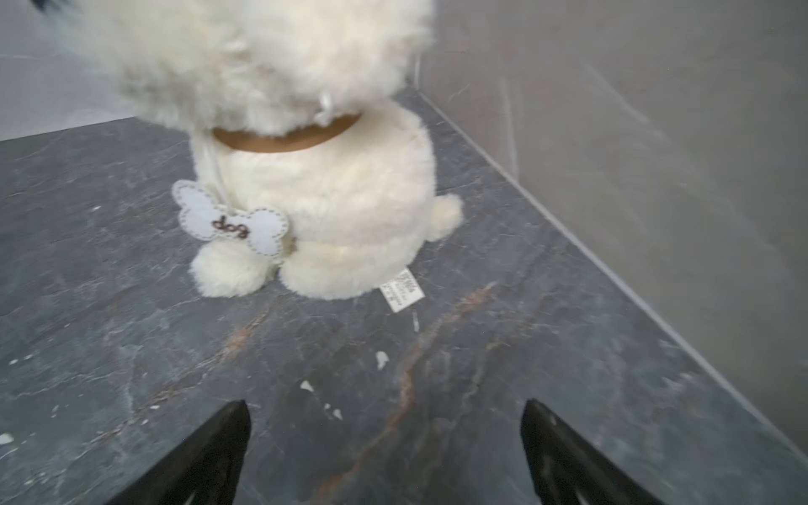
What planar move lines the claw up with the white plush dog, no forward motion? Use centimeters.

4.9 cm to the left, 10.3 cm up

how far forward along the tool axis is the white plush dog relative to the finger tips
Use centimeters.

~4.2 cm

